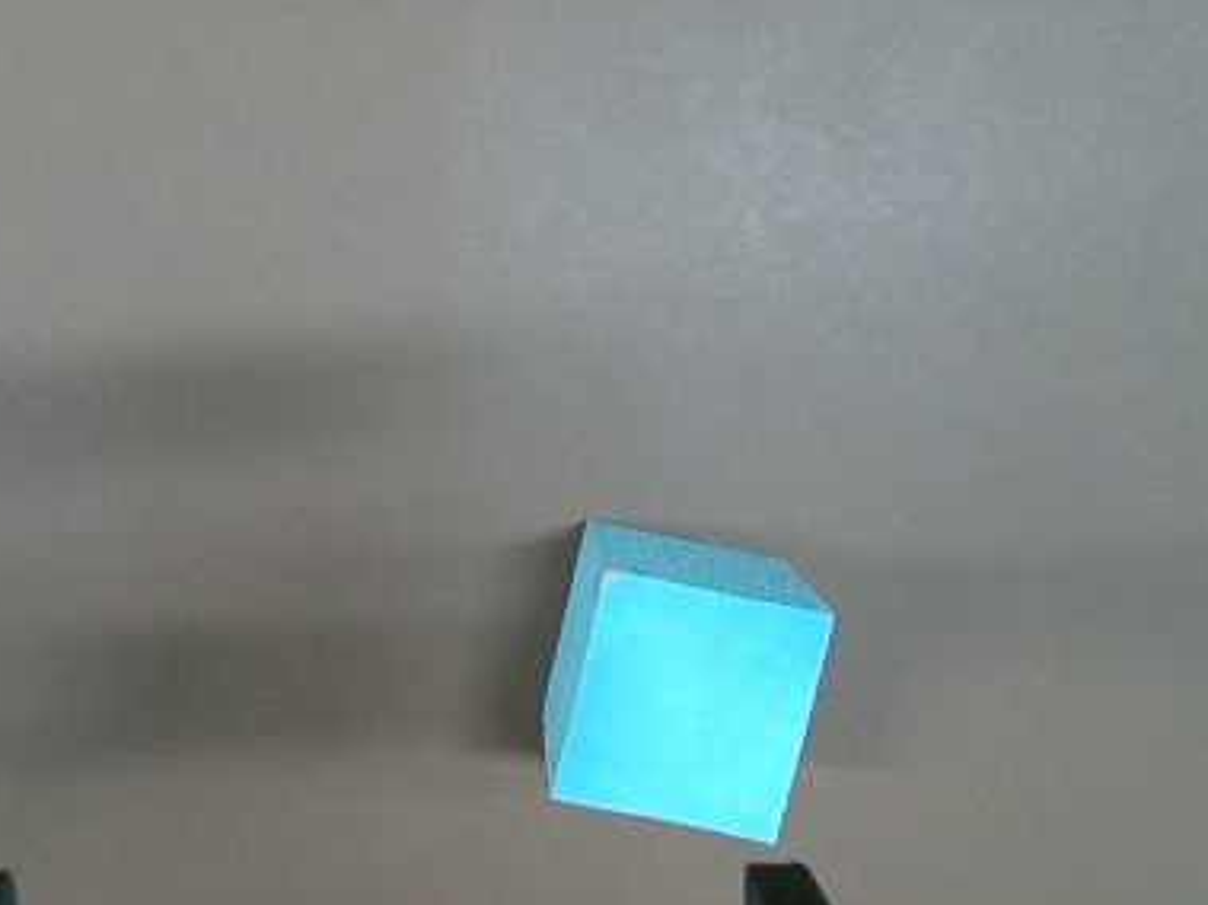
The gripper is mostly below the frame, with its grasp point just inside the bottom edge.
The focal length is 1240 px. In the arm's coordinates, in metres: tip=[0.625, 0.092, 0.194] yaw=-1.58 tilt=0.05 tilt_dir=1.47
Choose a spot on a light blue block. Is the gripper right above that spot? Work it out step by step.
Light blue block: at (690, 661)
Spot straight below the gripper: (458, 565)
Error right in the image ≈ 0.060 m
Error up in the image ≈ -0.011 m
Image right, in the arm's axes = (cos(yaw), sin(yaw)) = (cos(-1.58), sin(-1.58)) = (-0.009, -1.000)
Image up, in the arm's axes = (-sin(yaw), cos(yaw)) = (1.000, -0.009)
Move = error right · image right + error up · image up = 0.060 · (-0.009, -1.000) + (-0.011) · (1.000, -0.009) = (-0.012, -0.060) m
Goal = tip + move = (0.625, 0.092) + (-0.012, -0.060) = (0.613, 0.032) m
Length of the move = √((-0.012)² + (-0.060)²) = 0.061 m
Lined up (within 0.02 m)? 0.061 ≥ 0.02, so no
